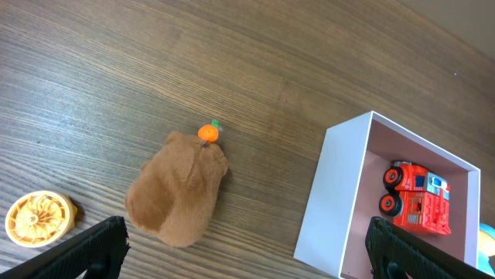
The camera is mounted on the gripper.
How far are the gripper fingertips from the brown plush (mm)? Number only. 141
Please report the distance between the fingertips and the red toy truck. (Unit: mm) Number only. 337
